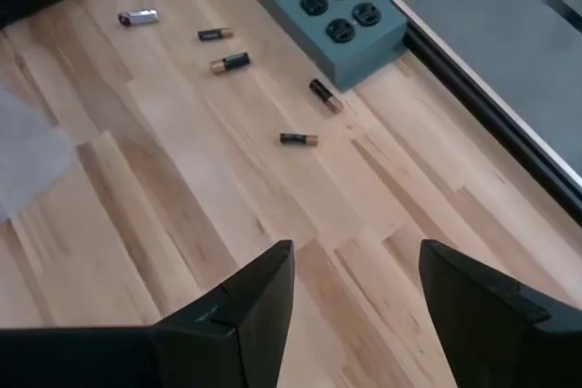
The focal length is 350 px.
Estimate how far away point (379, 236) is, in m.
0.372
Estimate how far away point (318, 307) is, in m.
0.350
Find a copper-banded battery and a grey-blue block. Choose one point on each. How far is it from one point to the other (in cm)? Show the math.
Copper-banded battery: at (320, 91), depth ≈ 41.5 cm
Grey-blue block: at (351, 59), depth ≈ 40.0 cm
Difference across the image ≈ 4.8 cm
Depth difference = 41.5 − 40.0 = 1.5 cm
Total distance = √(difference across the image² + depth difference²) = √(4.8² + 1.5²) = 5.0 cm
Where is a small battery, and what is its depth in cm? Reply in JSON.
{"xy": [143, 16], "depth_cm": 46.0}
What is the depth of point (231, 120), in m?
0.416
